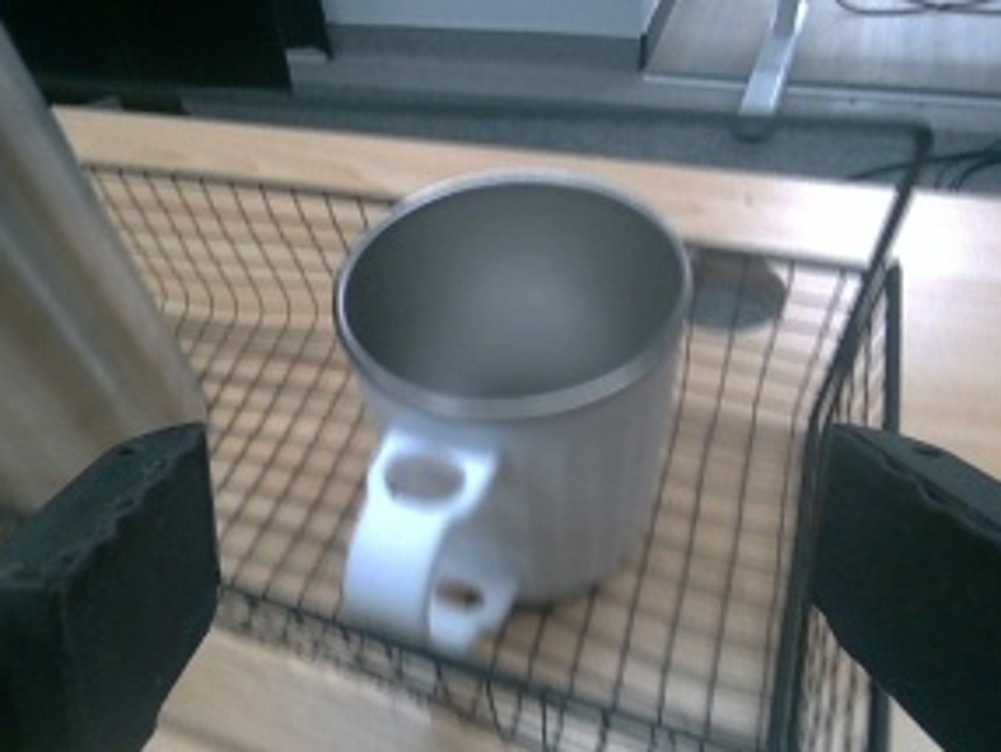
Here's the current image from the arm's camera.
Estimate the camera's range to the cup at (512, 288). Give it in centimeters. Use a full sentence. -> The cup at (512, 288) is at a depth of 23.1cm.
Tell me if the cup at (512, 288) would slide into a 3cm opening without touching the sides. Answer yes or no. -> No
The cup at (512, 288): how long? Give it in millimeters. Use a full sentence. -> The overall length of the cup at (512, 288) works out to 126mm.
